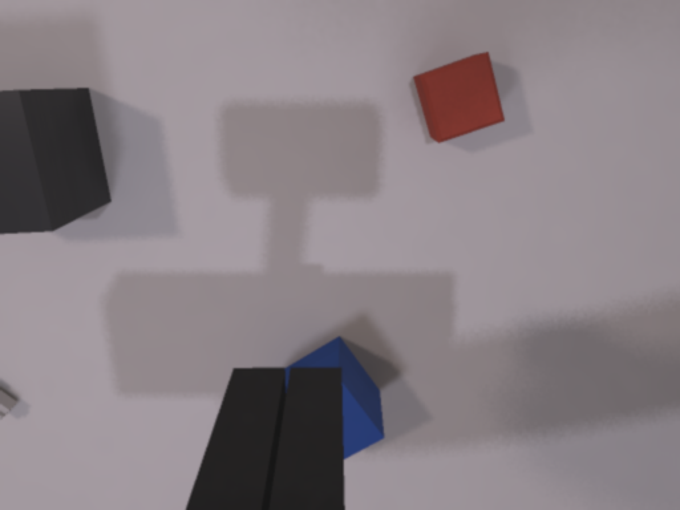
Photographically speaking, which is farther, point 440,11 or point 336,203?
point 336,203

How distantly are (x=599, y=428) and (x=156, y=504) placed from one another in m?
0.23

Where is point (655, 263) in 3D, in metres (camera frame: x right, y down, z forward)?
(0.141, 0.004, 0.233)

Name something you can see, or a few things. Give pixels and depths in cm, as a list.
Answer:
- block (460, 97): 18.8 cm
- cube (48, 160): 18.3 cm

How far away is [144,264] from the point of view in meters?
0.24

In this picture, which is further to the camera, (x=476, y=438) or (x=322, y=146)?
(x=476, y=438)

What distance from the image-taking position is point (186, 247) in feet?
0.77

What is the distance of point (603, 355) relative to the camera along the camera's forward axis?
248 mm

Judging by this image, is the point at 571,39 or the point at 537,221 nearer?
the point at 571,39

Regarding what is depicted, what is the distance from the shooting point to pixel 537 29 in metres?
0.20

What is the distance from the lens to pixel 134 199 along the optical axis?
0.749 feet

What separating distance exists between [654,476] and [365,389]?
163 mm

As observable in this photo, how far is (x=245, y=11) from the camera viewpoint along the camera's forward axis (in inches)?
8.01

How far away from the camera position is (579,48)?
20.5 centimetres

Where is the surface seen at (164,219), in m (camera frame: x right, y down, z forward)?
(-0.078, -0.016, 0.231)

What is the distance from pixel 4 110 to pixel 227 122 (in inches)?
3.10

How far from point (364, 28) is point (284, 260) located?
10.3 cm

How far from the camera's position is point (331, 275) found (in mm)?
238
